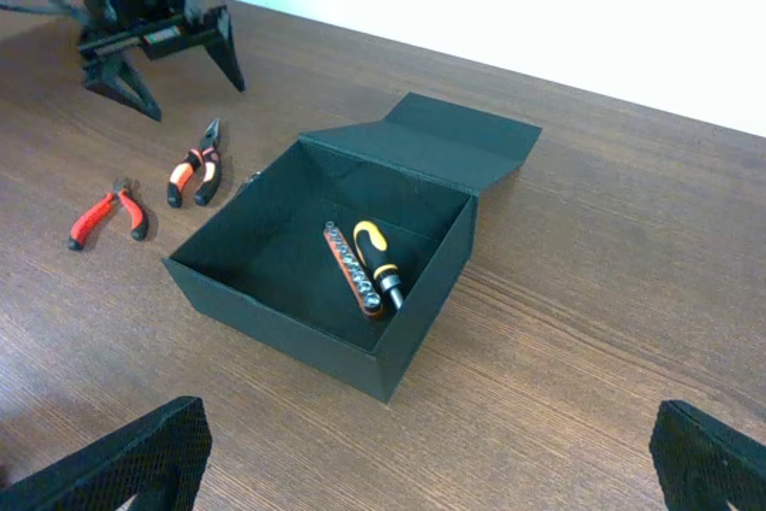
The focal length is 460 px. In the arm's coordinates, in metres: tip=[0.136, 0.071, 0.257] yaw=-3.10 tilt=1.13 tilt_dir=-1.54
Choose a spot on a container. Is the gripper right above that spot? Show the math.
Container: at (285, 320)
Where the gripper would land: below the image
Offset right in the image: about -0.105 m
Offset up in the image: about 0.145 m
Image right, in the arm's axes = (cos(yaw), sin(yaw)) = (cos(-3.10), sin(-3.10)) = (-0.999, -0.042)
Image up, in the arm's axes = (-sin(yaw), cos(yaw)) = (0.042, -0.999)
Move = offset right * image right + offset up * image up = -0.105 * (-0.999, -0.042) + 0.145 * (0.042, -0.999) = (0.111, -0.140) m
Target = tip + move = (0.136, 0.071) + (0.111, -0.140) = (0.247, -0.069) m
Distance to move = sqrt(0.111^2 + (-0.140)^2) = 0.179 m
Lined up (within 0.02 m)? 0.179 >= 0.02, so no
